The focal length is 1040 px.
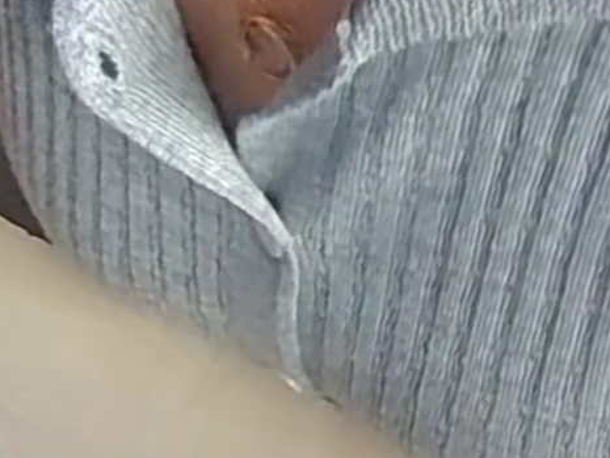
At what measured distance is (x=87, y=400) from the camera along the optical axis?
0.30 m

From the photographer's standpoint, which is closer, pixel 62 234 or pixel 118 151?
pixel 118 151

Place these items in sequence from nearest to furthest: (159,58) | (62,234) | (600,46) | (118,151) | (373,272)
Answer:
(600,46) < (159,58) < (373,272) < (118,151) < (62,234)

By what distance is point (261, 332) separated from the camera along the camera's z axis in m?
0.27

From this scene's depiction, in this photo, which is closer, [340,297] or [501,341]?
[501,341]

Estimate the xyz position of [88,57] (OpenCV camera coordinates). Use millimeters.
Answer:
(-39, -31, 186)

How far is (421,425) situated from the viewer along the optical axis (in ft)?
0.81

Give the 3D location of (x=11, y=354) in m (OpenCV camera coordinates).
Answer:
(-0.088, 0.038, 0.306)

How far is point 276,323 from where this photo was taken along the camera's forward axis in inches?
10.14

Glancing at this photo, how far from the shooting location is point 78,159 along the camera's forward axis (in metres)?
0.26

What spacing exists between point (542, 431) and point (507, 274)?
0.137 feet

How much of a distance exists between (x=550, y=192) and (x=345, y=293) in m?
0.06

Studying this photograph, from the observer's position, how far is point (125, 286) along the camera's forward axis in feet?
0.92

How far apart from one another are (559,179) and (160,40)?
3.13 inches

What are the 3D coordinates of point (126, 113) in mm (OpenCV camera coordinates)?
(-34, -22, 196)

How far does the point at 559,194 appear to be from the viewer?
18.7cm

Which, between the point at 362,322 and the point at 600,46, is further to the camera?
the point at 362,322

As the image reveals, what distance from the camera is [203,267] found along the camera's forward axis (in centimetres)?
25.9

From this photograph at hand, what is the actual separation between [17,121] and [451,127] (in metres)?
0.13

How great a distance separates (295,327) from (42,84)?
86mm

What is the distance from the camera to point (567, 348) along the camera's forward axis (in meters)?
0.21

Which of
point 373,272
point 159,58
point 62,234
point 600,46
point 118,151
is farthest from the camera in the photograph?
point 62,234

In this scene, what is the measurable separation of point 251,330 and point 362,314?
0.04 m
